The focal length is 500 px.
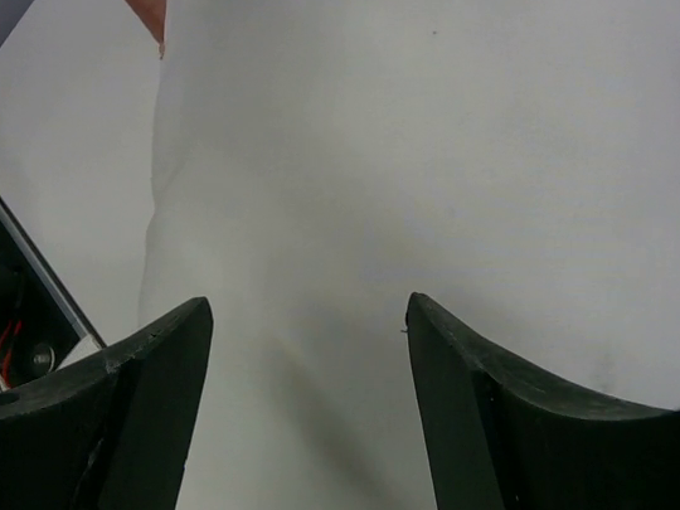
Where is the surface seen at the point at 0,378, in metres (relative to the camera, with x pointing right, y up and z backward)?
(-0.329, -0.120, -0.469)

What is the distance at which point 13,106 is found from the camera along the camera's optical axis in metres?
0.52

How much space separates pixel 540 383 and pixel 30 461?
0.245ft

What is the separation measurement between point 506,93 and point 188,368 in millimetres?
179

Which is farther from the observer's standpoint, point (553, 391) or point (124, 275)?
point (124, 275)

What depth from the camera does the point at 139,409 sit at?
91mm

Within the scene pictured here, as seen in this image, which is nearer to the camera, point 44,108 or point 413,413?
point 413,413

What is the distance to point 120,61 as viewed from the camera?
47.9 centimetres

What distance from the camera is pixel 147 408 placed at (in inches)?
3.77

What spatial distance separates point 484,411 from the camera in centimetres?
8.0

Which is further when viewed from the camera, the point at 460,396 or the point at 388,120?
the point at 388,120

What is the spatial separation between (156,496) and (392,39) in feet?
0.68

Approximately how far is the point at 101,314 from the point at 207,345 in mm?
338

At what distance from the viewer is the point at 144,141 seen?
45.1cm

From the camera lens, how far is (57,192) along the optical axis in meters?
0.47

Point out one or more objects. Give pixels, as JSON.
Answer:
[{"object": "pillow", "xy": [425, 125]}]

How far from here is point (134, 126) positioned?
18.02 inches

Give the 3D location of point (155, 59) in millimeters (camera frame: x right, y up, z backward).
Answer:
(-178, 187, -464)
